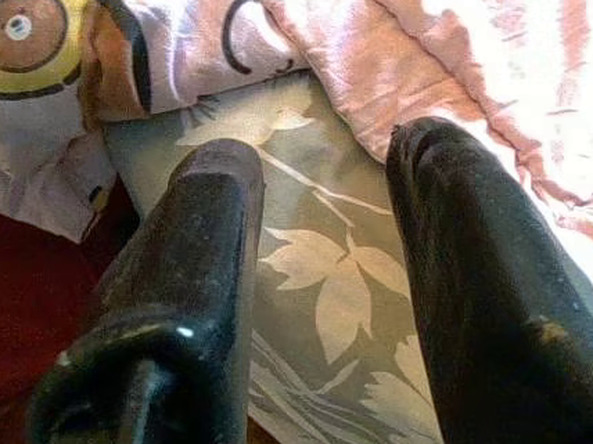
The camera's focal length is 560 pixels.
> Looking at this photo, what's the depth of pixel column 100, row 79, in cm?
29.0 centimetres
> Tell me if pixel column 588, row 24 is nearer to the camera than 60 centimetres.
Yes
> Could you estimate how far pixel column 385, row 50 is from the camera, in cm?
29.4 centimetres
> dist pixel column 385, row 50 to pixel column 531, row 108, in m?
0.080 metres
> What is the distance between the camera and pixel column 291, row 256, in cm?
29.1 centimetres
